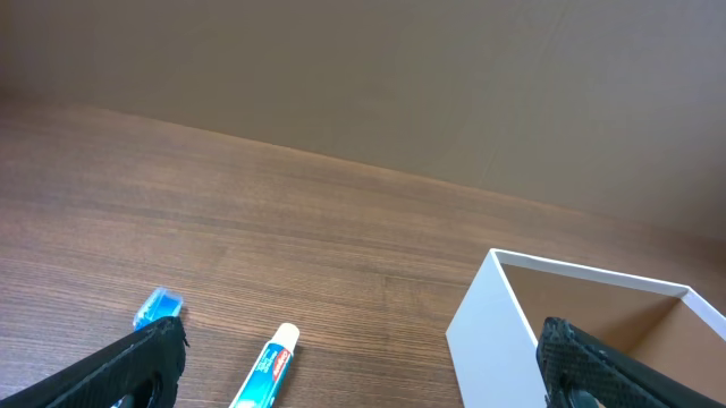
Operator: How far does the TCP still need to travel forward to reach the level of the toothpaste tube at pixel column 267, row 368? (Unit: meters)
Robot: That'd be 0.101 meters.
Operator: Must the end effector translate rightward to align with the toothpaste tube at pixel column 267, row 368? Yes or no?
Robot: no
